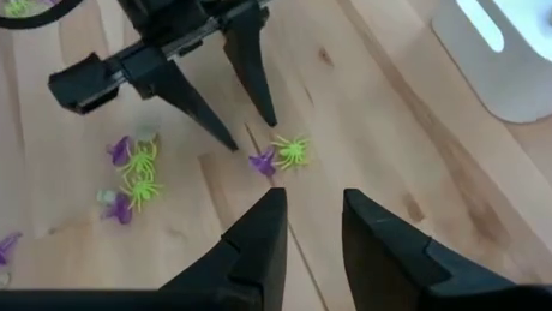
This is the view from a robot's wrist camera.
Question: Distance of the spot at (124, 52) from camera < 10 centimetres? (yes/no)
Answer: No.

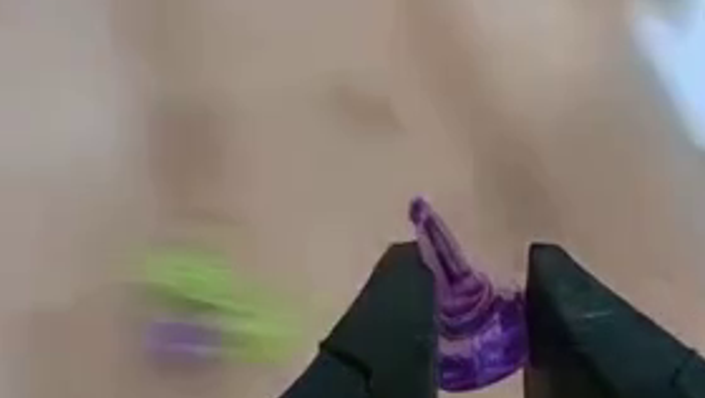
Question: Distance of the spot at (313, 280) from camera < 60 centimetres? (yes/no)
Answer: Yes.

